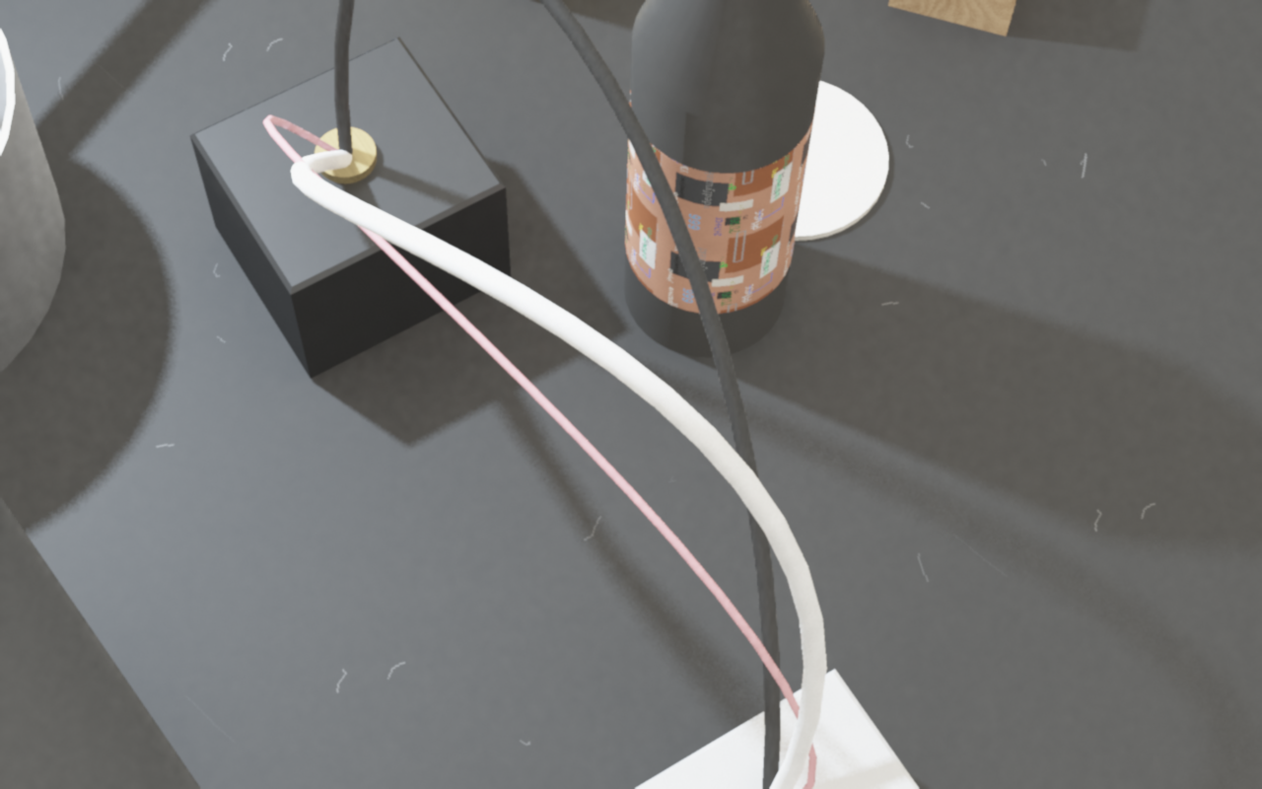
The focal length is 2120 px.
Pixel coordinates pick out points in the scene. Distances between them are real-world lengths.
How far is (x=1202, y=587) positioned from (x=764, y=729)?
236mm

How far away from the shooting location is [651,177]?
2.455 feet

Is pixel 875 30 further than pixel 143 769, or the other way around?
pixel 875 30

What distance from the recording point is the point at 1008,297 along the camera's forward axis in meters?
1.00

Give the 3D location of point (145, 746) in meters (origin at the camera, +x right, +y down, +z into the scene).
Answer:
(-0.078, 0.056, 0.340)

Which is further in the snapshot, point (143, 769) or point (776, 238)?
point (776, 238)

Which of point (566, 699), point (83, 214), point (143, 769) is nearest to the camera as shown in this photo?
point (143, 769)

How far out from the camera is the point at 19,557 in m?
0.34

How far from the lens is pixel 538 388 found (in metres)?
0.97

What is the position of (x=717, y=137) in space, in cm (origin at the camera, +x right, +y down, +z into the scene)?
(3.4, -10.0, 82.7)

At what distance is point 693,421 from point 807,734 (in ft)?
0.52

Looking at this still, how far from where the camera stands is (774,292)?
3.136 ft

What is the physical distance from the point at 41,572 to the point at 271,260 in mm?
571

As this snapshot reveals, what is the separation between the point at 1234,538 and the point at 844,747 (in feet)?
0.74

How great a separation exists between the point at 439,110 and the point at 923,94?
0.26 metres

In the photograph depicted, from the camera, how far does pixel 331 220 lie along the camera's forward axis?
919 millimetres

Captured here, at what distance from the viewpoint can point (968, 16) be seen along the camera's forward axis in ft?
3.50

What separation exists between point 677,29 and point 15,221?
12.36 inches

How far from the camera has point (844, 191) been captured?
3.347 feet

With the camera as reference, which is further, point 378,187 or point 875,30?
point 875,30

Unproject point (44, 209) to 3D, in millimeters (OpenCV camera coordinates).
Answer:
(-265, -83, 959)

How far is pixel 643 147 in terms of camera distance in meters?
0.74

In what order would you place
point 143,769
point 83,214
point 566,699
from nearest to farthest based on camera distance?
point 143,769 < point 566,699 < point 83,214
